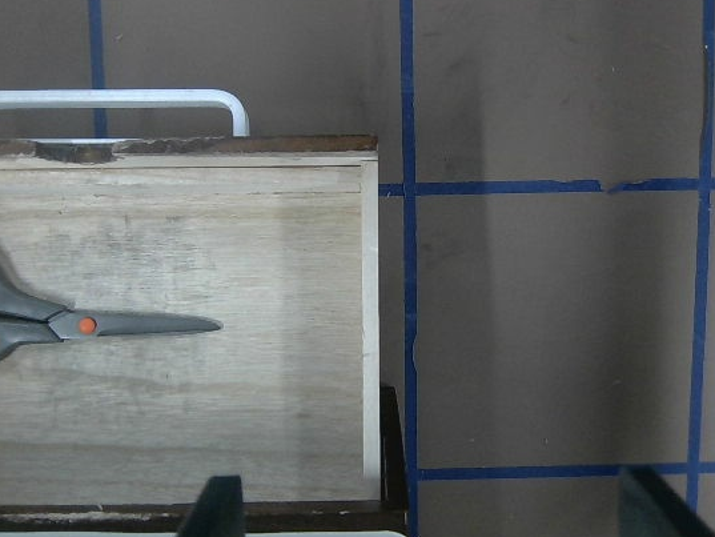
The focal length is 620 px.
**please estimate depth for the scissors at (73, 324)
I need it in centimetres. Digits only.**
39.1

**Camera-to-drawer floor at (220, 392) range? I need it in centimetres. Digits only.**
39.4

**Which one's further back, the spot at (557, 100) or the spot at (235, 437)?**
spot at (557, 100)

